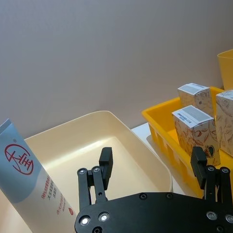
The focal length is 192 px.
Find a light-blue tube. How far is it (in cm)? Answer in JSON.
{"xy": [24, 174], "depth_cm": 19.4}
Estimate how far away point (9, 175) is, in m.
0.177
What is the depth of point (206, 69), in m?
0.545
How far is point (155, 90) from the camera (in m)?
0.508
